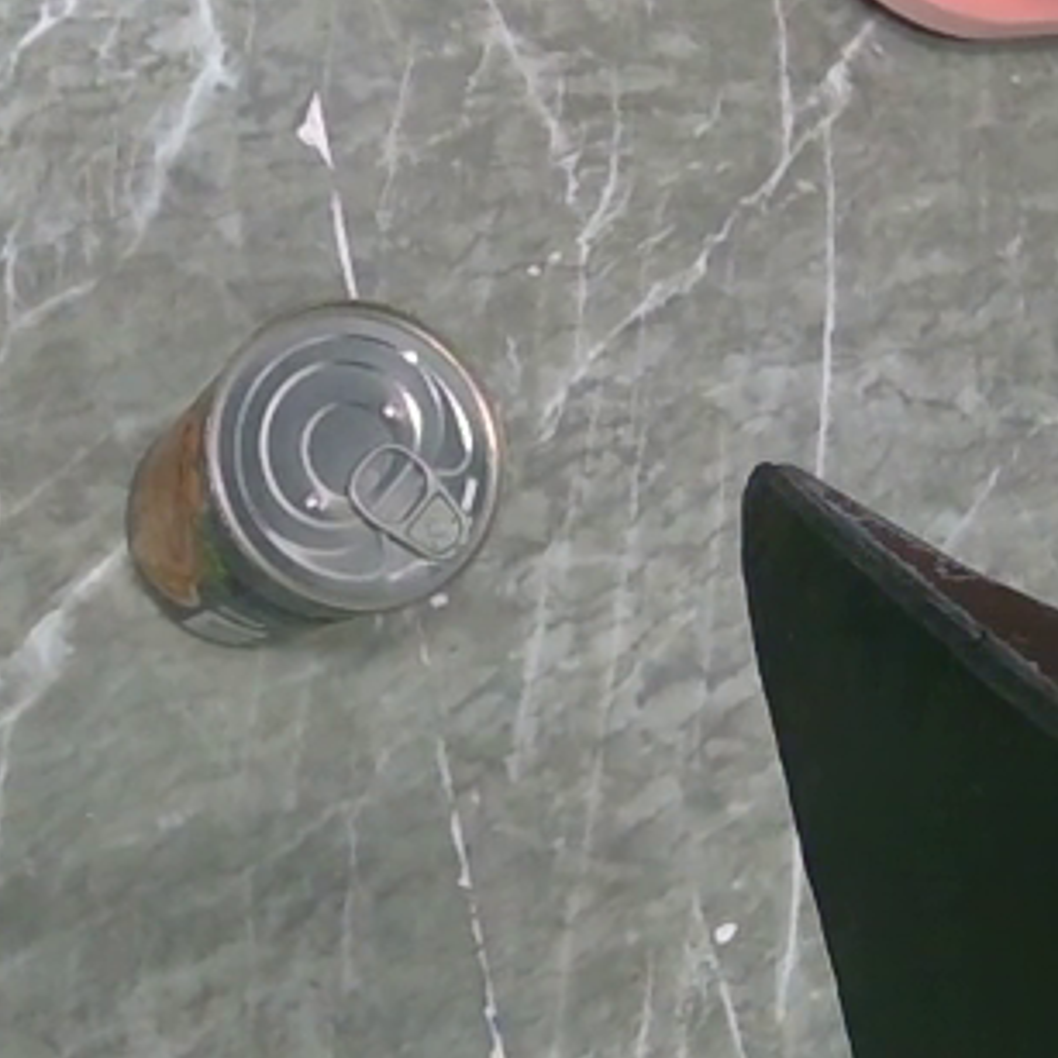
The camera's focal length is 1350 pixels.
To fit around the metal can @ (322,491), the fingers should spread 69mm.
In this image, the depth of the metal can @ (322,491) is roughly 312mm.
